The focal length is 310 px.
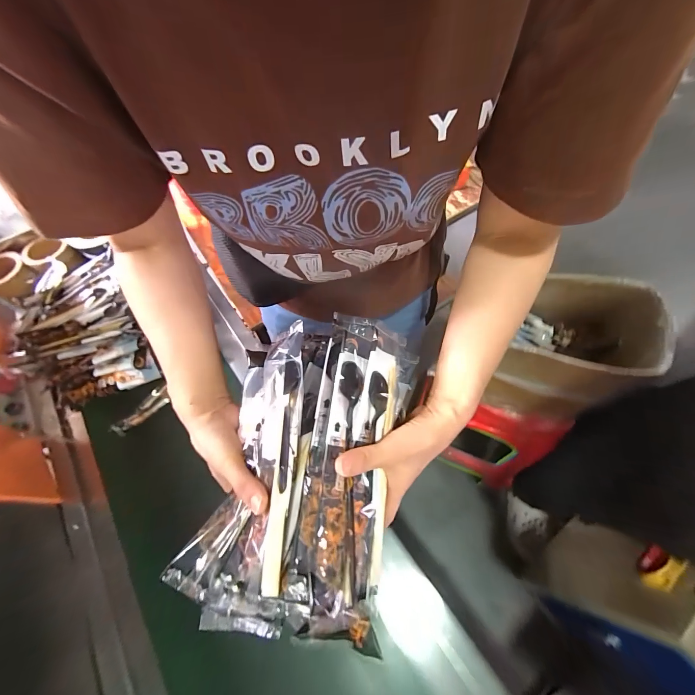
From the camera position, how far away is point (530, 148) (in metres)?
0.196

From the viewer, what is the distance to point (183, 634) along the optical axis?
477 mm

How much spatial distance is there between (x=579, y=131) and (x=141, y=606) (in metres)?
0.757

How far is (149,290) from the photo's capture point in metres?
0.327

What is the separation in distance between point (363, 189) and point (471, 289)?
0.163 m

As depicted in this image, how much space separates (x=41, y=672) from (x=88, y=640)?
0.062 metres

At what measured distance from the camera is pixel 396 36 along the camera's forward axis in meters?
0.148

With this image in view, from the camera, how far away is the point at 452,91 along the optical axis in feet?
0.551

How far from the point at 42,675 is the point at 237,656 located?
25.7 centimetres

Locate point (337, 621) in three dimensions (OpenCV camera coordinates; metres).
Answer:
(-0.009, 0.225, 0.250)

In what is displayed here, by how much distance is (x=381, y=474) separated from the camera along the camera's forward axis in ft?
0.929

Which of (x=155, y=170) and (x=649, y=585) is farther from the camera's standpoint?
(x=649, y=585)

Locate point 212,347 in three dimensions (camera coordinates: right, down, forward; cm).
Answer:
(-15.6, 0.0, 35.4)

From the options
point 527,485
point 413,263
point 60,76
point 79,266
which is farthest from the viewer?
point 527,485

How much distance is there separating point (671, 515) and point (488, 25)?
31.49 inches

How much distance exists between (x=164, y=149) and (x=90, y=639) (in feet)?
2.230

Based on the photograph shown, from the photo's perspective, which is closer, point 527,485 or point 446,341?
point 446,341

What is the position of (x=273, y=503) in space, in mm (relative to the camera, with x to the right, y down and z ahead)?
(-62, 131, 257)

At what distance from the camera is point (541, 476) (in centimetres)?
86.8

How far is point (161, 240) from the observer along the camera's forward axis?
0.336 meters

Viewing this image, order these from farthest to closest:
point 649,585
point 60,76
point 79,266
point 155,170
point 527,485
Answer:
point 527,485, point 79,266, point 649,585, point 155,170, point 60,76

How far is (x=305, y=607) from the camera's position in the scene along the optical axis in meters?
0.233

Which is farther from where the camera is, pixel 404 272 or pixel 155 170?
pixel 404 272
